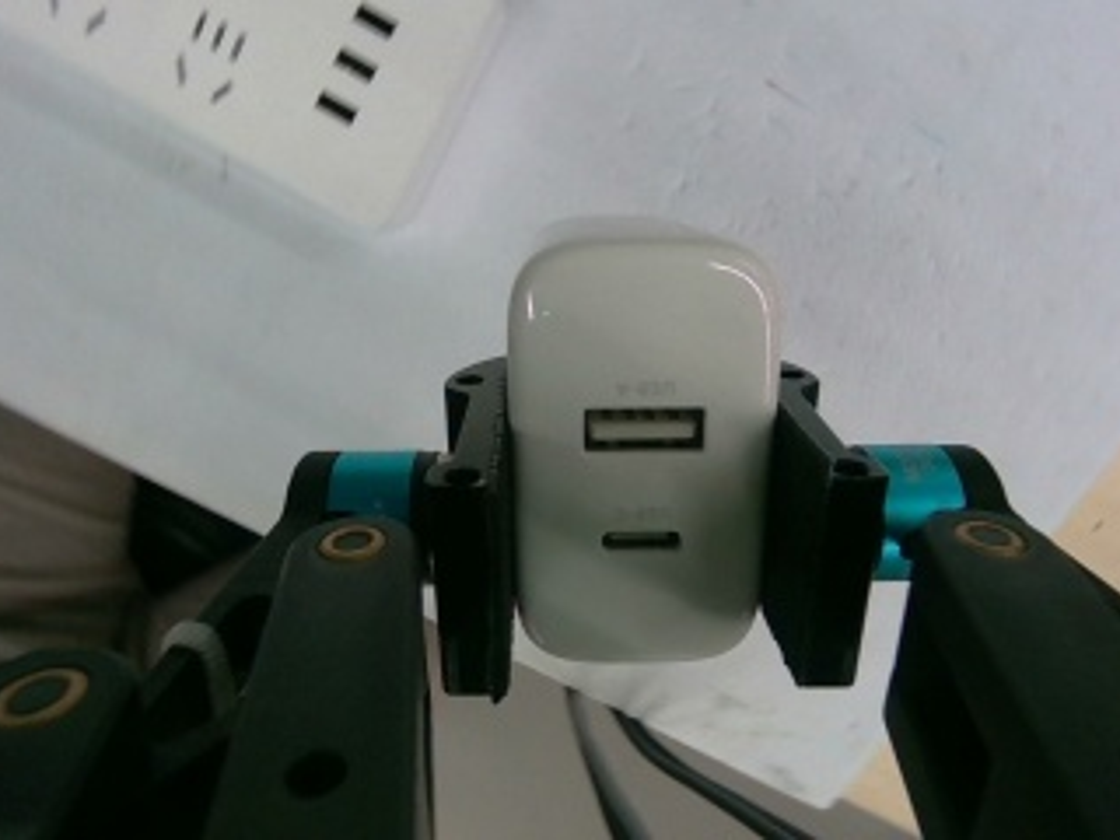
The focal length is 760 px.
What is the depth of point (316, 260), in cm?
27.6
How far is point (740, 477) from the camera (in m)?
0.096
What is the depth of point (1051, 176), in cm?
26.1
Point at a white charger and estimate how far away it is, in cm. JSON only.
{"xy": [645, 320], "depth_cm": 9.1}
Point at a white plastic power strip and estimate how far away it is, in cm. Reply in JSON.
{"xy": [320, 85], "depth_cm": 23.3}
